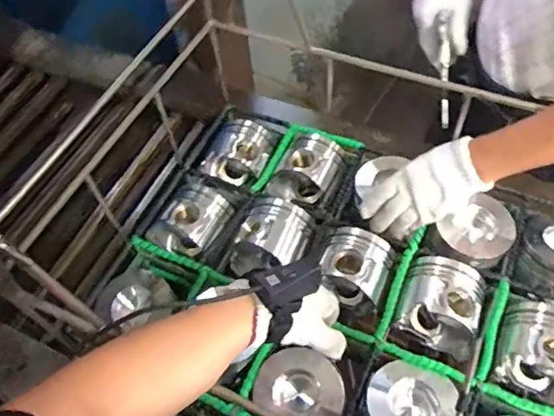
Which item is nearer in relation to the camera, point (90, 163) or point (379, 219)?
point (379, 219)

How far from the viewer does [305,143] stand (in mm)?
841

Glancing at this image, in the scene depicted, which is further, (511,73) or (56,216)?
(56,216)

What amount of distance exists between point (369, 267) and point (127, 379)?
1.283 feet

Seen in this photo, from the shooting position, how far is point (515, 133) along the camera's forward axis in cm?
62.6

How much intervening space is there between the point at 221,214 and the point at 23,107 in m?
0.611

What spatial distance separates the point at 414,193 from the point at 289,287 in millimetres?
309

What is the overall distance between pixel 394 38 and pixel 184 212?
0.803 meters

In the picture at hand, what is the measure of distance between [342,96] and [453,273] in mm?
717

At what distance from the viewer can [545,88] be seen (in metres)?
0.688

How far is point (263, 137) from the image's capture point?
88.7 cm

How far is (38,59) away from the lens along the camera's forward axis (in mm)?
1116

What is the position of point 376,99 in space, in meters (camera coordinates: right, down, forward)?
(0.252, -0.276, 1.272)

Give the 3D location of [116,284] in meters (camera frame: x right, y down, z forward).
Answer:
(-0.248, 0.117, 0.772)

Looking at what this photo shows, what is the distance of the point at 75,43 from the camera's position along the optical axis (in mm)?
1135

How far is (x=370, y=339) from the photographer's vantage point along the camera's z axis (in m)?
0.654

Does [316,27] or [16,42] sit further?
[316,27]

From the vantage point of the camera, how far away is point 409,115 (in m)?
1.256

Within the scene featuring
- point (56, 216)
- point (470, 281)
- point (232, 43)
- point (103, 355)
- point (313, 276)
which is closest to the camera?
point (103, 355)

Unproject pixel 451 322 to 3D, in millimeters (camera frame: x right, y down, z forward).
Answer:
(237, 156, 679)

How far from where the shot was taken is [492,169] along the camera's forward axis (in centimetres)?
65.3

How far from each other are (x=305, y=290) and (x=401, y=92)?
2.910ft

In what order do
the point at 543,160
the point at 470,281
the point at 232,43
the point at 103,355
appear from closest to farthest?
1. the point at 103,355
2. the point at 543,160
3. the point at 470,281
4. the point at 232,43
